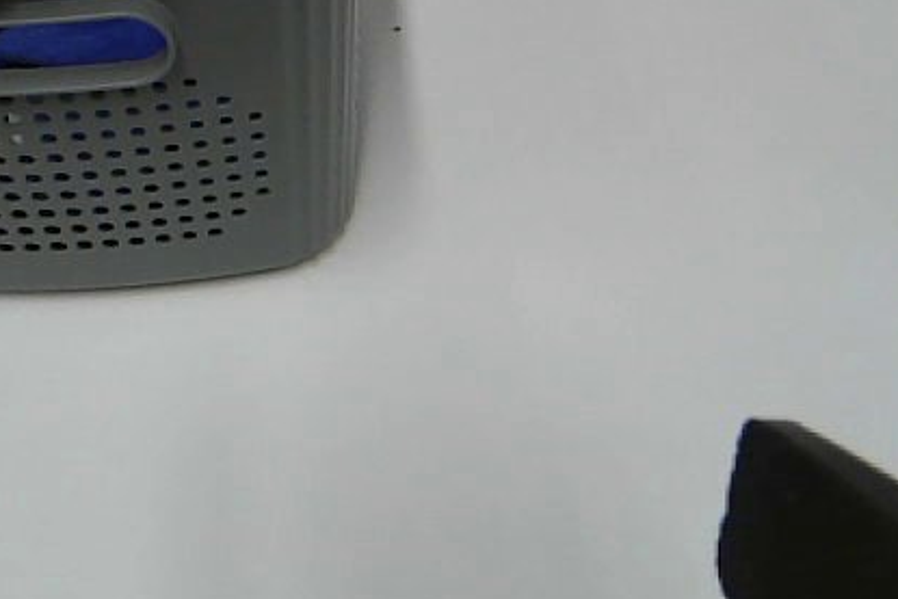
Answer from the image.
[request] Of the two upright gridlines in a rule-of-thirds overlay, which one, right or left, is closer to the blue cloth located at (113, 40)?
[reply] left
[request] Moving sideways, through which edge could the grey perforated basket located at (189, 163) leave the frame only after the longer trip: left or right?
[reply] right
